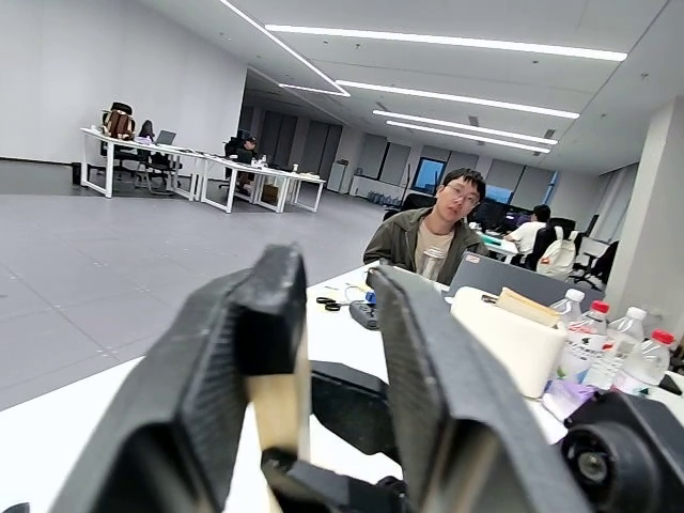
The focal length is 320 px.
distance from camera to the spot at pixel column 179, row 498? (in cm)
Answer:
approximately 5.4 cm
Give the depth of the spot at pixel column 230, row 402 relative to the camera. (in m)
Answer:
approximately 0.064 m
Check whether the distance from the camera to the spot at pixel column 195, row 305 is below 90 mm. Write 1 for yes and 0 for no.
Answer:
1
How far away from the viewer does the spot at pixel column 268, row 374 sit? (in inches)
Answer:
approximately 2.9 in
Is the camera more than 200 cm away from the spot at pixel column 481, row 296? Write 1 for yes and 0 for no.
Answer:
0
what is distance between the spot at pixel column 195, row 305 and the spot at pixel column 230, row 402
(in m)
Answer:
approximately 0.021 m
